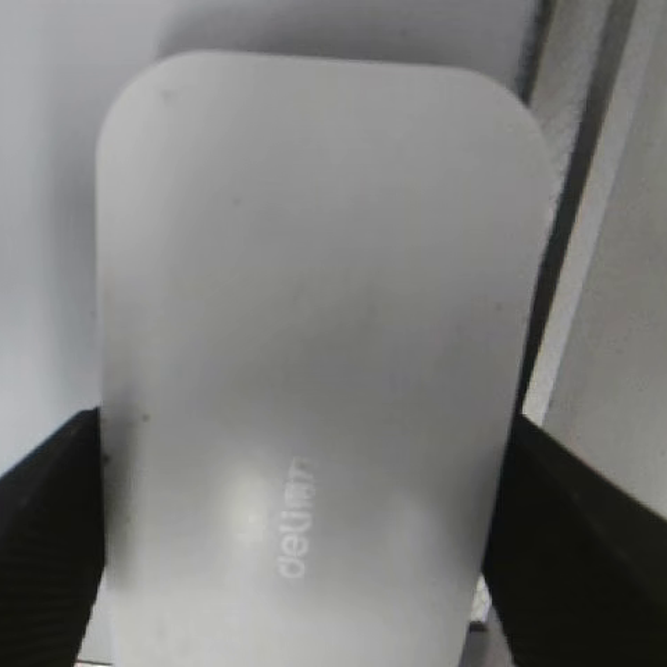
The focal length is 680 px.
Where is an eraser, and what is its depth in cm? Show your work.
Location: (314, 361)
Opposite edges: (99, 333), (525, 333)
Span in the image = 525 - 99 = 426 px
Actual span ≈ 6.0 cm
Distance = focal length · actual span / span in the image = 680 · 6.0 / 426 = 9.6 cm
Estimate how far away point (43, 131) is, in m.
0.121
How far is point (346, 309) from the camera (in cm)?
9.3
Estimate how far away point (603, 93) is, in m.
0.117
